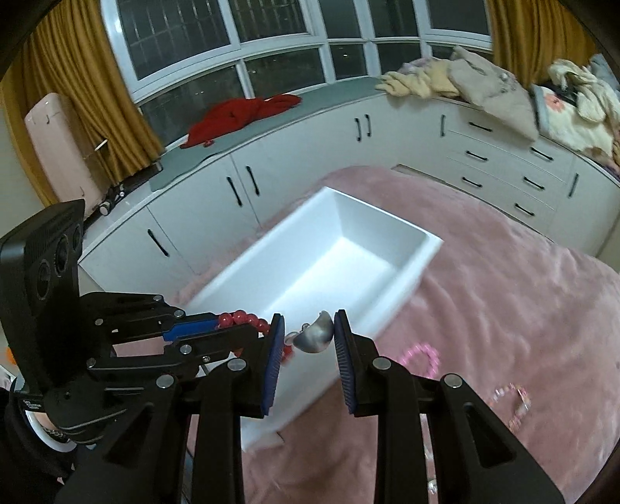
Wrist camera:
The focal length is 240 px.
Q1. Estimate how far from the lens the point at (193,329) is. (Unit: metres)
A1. 0.135

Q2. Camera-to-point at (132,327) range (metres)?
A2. 0.123

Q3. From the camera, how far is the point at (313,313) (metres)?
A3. 0.333

